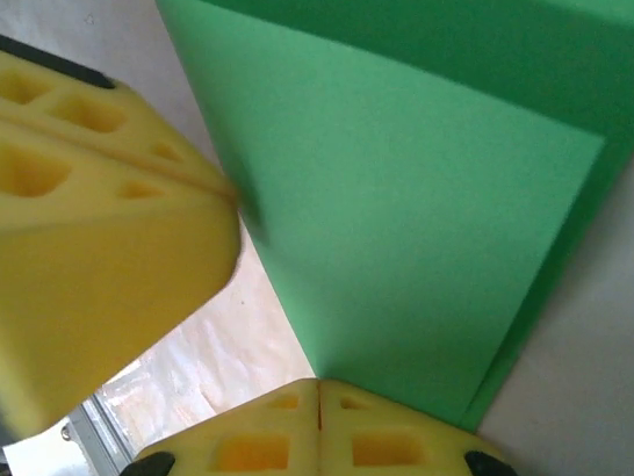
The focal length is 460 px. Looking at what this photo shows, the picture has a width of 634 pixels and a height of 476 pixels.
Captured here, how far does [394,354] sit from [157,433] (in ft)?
0.469

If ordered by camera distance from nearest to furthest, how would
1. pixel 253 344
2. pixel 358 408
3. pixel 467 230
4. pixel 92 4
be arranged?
pixel 467 230 < pixel 358 408 < pixel 253 344 < pixel 92 4

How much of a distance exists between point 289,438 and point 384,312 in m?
0.024

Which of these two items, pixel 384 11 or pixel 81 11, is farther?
pixel 81 11

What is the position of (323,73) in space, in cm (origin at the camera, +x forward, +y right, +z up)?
(6.3, 0.1, 2.3)

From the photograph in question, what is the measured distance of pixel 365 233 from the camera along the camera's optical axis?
68 mm

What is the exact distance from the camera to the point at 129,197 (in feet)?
0.211

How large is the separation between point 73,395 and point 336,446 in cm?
3.8

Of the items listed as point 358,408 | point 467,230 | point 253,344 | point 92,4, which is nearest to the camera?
point 467,230

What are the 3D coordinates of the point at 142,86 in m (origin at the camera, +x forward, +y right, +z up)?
(0.127, -0.049, 0.042)

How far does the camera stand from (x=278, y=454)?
0.072 m

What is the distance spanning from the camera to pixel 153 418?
0.179 meters

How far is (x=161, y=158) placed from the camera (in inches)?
2.82

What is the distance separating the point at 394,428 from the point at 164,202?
49mm

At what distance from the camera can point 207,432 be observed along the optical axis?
0.070 metres

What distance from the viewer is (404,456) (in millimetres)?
72

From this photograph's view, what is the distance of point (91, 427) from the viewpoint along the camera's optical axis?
0.264 metres

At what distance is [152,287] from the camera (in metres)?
0.065

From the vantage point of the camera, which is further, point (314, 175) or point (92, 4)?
point (92, 4)

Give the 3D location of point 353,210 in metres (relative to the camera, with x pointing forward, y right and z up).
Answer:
(0.068, 0.005, 0.004)

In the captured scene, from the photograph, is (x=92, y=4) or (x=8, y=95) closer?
(x=8, y=95)

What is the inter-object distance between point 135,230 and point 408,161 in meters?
0.037

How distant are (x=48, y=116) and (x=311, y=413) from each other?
0.063 m
